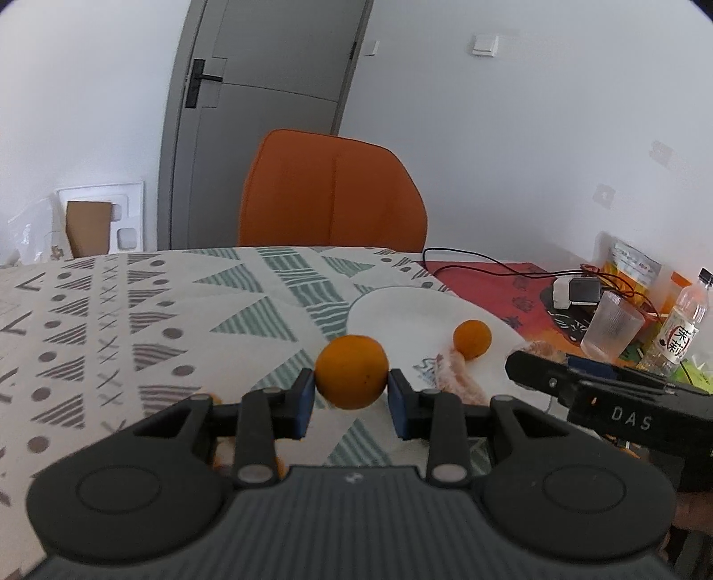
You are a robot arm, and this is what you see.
1. Would carrying the orange seen at <352, 365> to the white plate seen at <414, 323> move it farther from the camera or closer to the camera?
Farther.
2. Is the 7 cm opening of the gripper too small for the orange seen at <352, 365>? Reply YES or NO.
NO.
